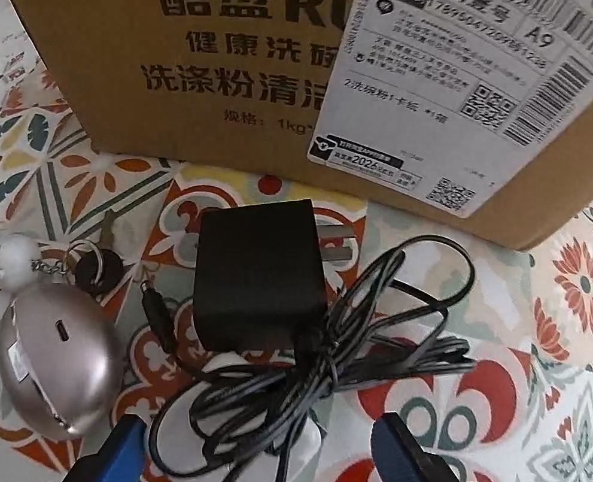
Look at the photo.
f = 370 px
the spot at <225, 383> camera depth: 9.2 cm
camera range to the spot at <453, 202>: 14.6 cm
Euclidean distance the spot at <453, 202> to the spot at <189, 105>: 11.3 cm
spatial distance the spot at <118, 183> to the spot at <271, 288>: 10.9 cm
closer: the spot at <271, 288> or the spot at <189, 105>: The spot at <271, 288>
